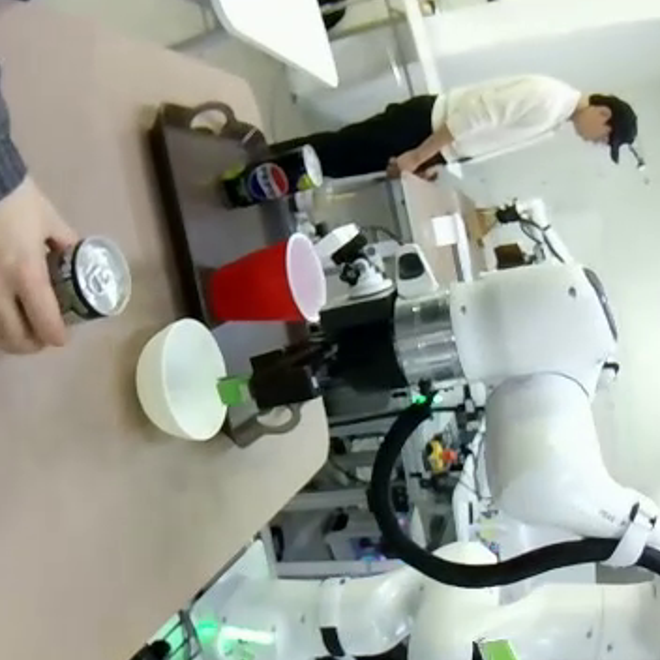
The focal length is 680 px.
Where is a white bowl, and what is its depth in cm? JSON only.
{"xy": [179, 370], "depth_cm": 60.7}
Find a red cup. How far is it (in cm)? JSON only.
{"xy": [274, 284], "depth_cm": 70.4}
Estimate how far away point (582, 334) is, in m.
0.506
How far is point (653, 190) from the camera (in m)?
3.775
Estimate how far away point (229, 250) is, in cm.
81.8
